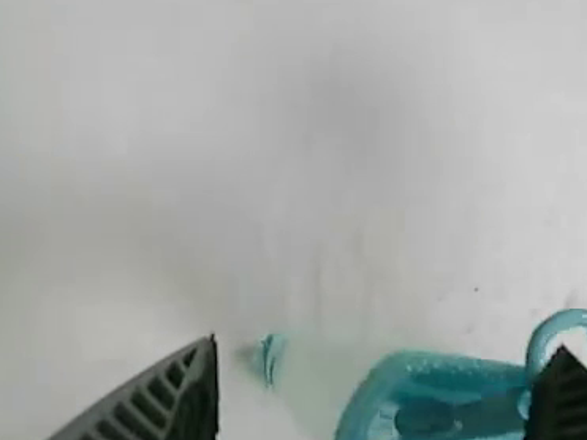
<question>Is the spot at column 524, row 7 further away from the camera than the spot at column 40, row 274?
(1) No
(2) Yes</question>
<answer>(2) Yes</answer>
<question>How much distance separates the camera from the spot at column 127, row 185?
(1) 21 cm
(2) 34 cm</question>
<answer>(2) 34 cm</answer>
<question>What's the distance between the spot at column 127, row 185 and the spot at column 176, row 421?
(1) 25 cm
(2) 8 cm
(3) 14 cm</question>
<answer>(1) 25 cm</answer>
